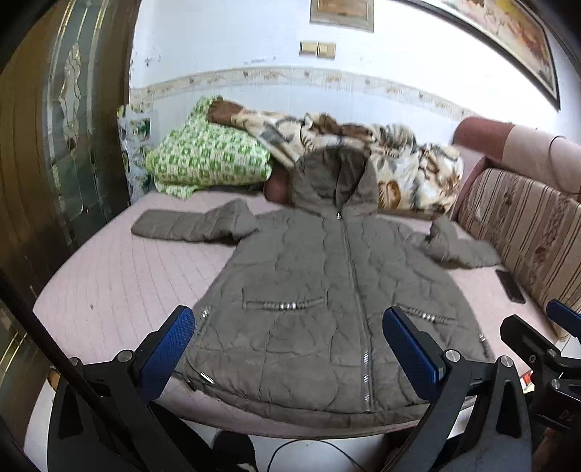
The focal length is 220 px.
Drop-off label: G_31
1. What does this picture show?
A grey hooded coat with a front zip lies spread out on a pink-covered bed, with a patterned pillow and blankets behind it and black gripper jaws with blue pads in front.
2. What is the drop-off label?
The drop-off label is G_31.
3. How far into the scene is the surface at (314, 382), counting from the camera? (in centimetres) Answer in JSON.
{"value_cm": 23.4}
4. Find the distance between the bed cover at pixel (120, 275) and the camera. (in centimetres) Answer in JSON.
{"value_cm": 39.5}
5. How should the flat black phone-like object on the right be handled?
Grip it gently by its edges so it isn't scratched or dropped.
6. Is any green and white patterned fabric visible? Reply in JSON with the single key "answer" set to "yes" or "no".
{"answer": "yes"}
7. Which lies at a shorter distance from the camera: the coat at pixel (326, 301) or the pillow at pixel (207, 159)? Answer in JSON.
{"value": "coat"}
